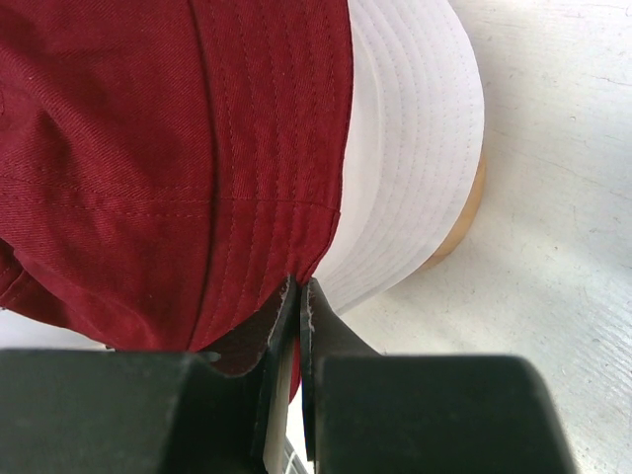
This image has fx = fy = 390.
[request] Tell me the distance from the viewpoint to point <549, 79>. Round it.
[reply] 0.21 metres
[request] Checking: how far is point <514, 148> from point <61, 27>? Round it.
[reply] 0.23 metres
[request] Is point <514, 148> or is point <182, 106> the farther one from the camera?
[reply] point <514, 148>
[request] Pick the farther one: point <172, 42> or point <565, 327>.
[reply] point <565, 327>
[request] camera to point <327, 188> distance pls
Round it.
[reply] 0.17 metres
